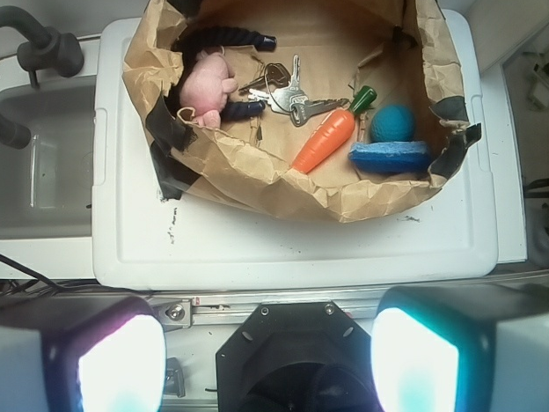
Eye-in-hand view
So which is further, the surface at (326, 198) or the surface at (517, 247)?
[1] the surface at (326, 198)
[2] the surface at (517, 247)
2
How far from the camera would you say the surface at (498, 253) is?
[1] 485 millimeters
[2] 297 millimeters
2
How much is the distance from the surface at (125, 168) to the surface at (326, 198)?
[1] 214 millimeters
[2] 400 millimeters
1
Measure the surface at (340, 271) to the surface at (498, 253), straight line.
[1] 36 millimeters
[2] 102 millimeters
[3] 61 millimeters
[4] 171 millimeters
4
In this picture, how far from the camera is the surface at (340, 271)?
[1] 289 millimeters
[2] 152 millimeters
1
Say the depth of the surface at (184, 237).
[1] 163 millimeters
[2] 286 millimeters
2
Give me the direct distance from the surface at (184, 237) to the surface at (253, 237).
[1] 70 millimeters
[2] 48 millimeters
1
